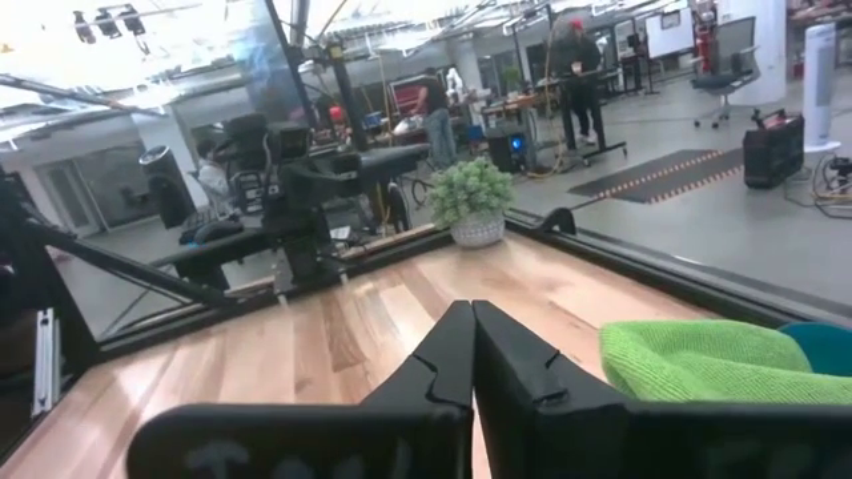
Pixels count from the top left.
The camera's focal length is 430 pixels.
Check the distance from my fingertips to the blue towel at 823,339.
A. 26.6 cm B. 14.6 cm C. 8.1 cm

A

